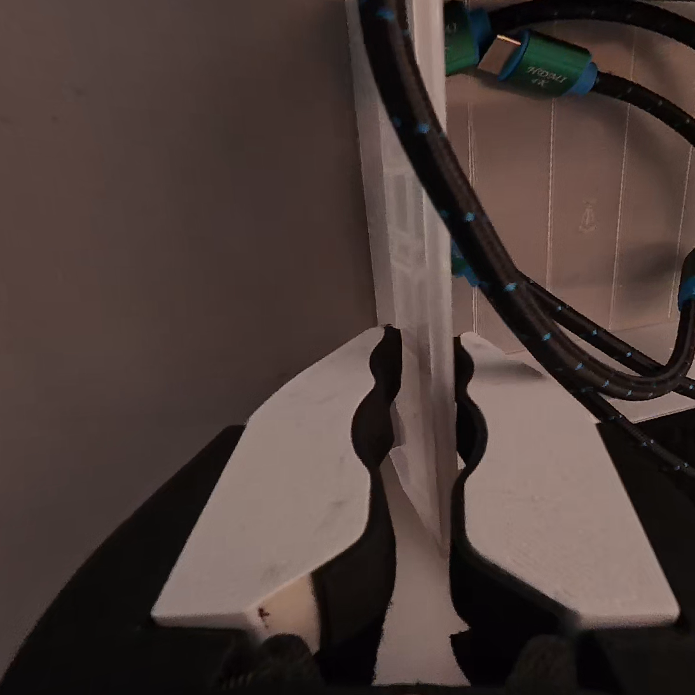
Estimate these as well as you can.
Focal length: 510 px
* **which farther the spot at pixel (90, 442) or the spot at pixel (298, 596):** spot at pixel (90, 442)
* **viewer distance to the spot at pixel (227, 35) (inches):** 7
* **depth of the spot at pixel (533, 428) (inches):** 3
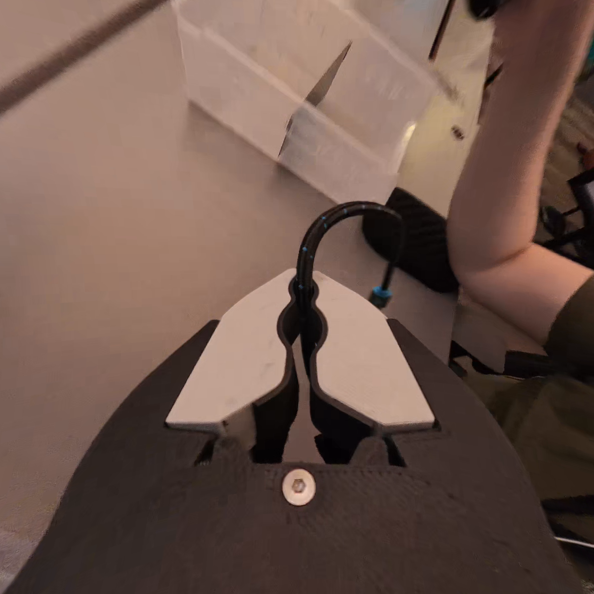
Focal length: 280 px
* **which farther the spot at pixel (135, 224) or the spot at pixel (135, 440):** spot at pixel (135, 224)
* **viewer distance to the spot at pixel (548, 480) (inches):** 12
* **depth of the spot at pixel (415, 166) (inches):** 19
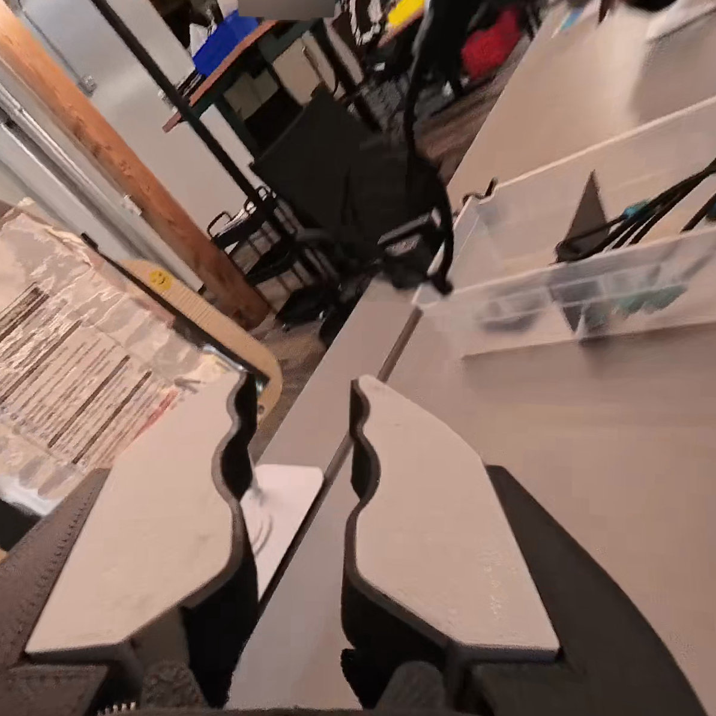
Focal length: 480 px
* **which farther the spot at pixel (210, 41) or the spot at pixel (481, 93):** spot at pixel (481, 93)
* **viewer distance to the spot at pixel (83, 2) (inches):** 188
* **depth of the spot at pixel (674, 183) (inches):** 23
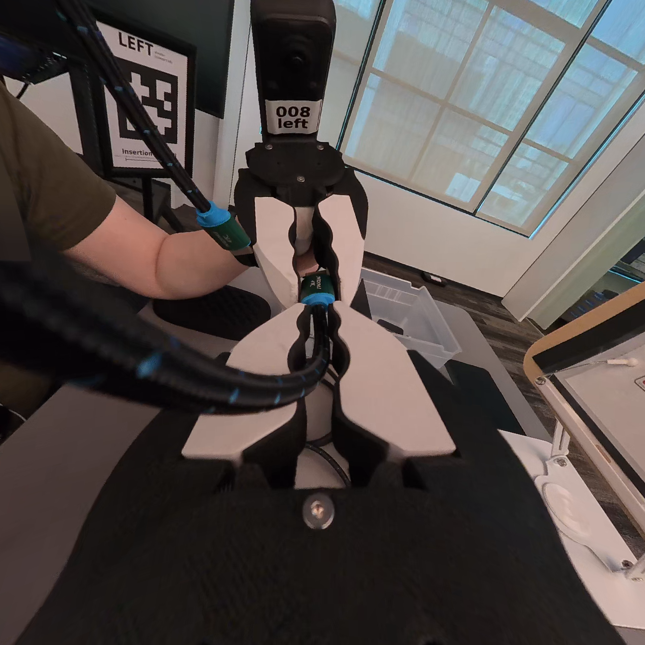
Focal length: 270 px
* **which farther the spot at pixel (638, 61) or the spot at pixel (95, 205):** spot at pixel (638, 61)
* **viewer distance to the spot at pixel (360, 463) (inches):** 3
* **depth of the spot at pixel (273, 58) (inches):** 6
